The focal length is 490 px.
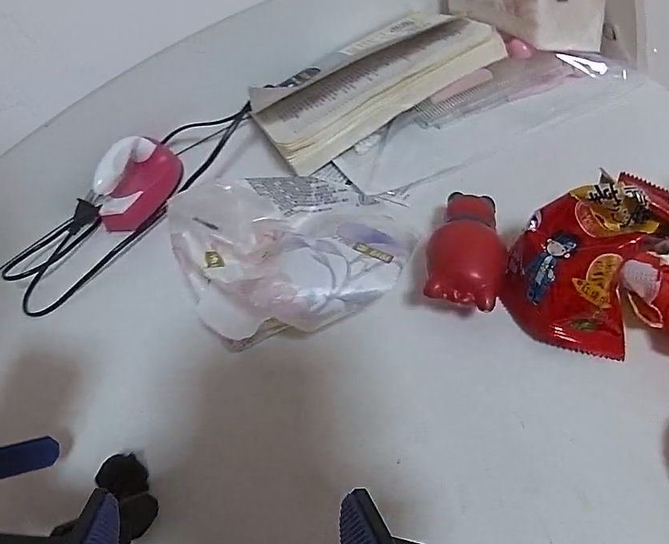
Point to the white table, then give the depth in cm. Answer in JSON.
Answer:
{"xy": [289, 412], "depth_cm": 24.0}

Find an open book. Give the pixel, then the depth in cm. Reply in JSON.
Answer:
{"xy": [377, 85], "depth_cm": 35.9}

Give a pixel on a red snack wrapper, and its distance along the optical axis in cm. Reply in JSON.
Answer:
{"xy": [584, 260], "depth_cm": 20.7}

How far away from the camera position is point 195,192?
0.911 ft

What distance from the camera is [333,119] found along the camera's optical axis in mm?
354

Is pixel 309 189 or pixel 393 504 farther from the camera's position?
pixel 309 189

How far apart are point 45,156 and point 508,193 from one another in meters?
0.398

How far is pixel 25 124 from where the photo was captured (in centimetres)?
38.9

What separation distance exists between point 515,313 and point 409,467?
0.312 ft

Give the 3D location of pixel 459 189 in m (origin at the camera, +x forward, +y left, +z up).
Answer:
(0.316, -0.084, 0.056)

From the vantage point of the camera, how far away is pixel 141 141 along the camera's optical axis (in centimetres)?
40.0

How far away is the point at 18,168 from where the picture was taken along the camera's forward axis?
1.308ft

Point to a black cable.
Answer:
(85, 213)

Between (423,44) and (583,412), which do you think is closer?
(583,412)

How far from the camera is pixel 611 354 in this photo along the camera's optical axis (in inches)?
8.30

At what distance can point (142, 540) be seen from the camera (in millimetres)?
207

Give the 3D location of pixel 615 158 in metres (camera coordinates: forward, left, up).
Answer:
(0.302, -0.201, 0.089)

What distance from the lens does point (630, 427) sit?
188mm

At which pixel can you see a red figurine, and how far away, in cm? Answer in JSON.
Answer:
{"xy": [464, 252], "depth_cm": 23.6}

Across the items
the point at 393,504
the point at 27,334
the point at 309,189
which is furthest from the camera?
the point at 27,334

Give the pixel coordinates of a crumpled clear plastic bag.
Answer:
(289, 260)

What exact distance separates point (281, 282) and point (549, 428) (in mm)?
144

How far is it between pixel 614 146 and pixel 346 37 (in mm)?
266
